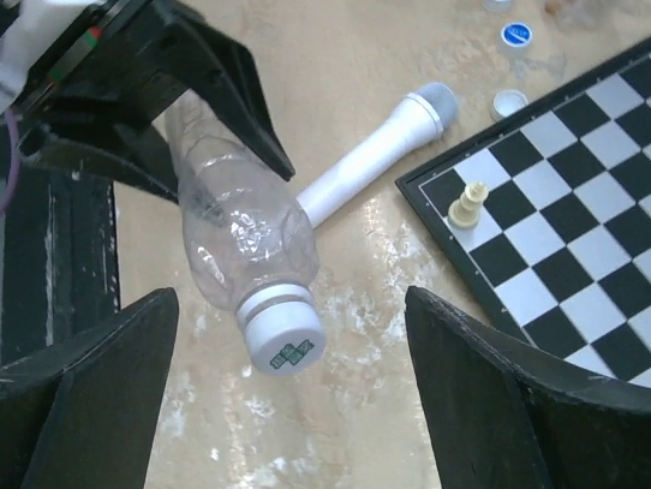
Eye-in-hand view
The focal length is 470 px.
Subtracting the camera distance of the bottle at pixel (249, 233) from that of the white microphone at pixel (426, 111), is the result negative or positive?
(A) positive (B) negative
(A) positive
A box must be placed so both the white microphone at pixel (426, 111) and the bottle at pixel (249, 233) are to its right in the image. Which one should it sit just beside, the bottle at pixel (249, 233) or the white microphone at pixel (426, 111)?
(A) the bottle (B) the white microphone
(A) the bottle
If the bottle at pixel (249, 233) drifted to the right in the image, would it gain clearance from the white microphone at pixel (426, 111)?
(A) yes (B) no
(B) no
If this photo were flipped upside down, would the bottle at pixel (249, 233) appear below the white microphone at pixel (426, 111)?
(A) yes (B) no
(B) no
